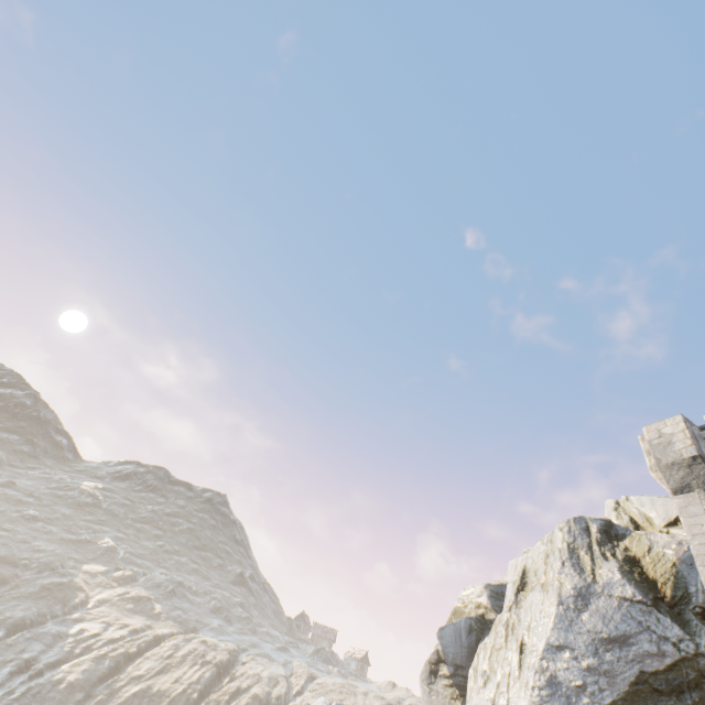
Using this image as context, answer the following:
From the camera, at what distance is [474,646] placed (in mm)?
20297

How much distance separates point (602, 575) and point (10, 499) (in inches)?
3462

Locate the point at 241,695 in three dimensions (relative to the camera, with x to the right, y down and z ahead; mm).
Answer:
(-12101, 37508, 38531)

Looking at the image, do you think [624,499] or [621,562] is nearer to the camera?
[621,562]

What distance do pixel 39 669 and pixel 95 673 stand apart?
16.3 feet

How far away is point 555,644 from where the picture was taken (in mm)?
13711

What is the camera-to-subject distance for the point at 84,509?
76625 millimetres

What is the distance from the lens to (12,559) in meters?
46.8

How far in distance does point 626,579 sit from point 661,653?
7.74 ft

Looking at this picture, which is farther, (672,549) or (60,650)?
(60,650)

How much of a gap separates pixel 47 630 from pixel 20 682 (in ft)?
25.1

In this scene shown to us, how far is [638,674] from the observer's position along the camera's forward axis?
39.4 feet

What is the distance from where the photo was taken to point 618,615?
1337 centimetres

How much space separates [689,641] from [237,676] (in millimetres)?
48370

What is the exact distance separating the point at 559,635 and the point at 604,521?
269 inches

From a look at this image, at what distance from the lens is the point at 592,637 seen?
13.3m

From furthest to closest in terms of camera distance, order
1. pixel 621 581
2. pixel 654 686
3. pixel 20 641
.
pixel 20 641
pixel 621 581
pixel 654 686

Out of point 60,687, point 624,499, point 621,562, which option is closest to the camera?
point 621,562

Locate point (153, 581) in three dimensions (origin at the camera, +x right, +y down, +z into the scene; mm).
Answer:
(-34531, 39697, 61219)

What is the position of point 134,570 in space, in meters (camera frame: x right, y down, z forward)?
(-37.98, 37.98, 61.53)

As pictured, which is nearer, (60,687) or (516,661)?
(516,661)

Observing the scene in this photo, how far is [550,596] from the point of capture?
50.6ft

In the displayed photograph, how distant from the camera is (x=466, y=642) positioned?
2048 cm
